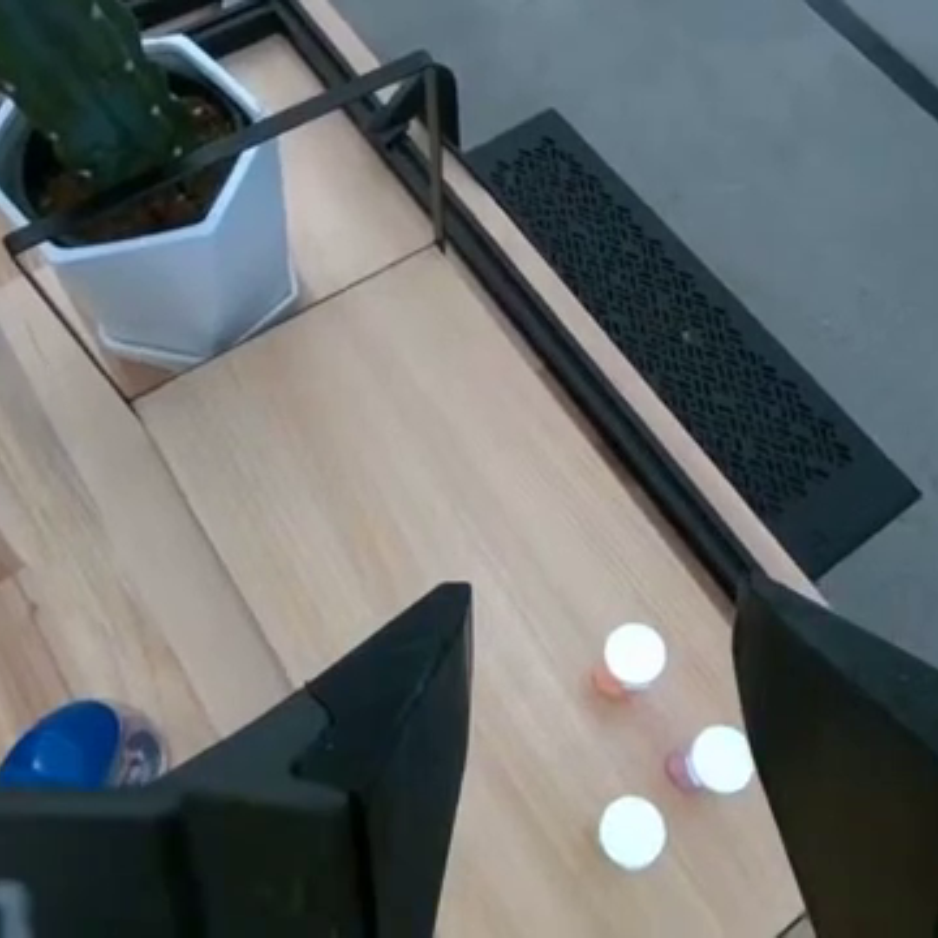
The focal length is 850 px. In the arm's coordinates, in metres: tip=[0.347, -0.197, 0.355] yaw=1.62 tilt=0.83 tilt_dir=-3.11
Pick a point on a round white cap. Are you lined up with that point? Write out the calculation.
Round white cap: at (629, 829)
Spot straight below the gripper: (524, 821)
Gap right in the picture ≈ 0.040 m
Gap up in the picture ≈ -0.008 m
Picture right, in the arm's axes = (cos(yaw), sin(yaw)) = (cos(1.62), sin(1.62)) = (-0.049, 0.999)
Picture up, in the arm's axes = (-sin(yaw), cos(yaw)) = (-0.999, -0.049)
Move = gap right · picture right + gap up · picture up = 0.040 · (-0.049, 0.999) + (-0.008) · (-0.999, -0.049) = (0.006, 0.040) m
Target = tip + move = (0.347, -0.197) + (0.006, 0.040) = (0.353, -0.157) m
Length of the move = √(0.006² + 0.040²) = 0.040 m
Lined up (within 0.02 m)? 0.040 ≥ 0.02, so no
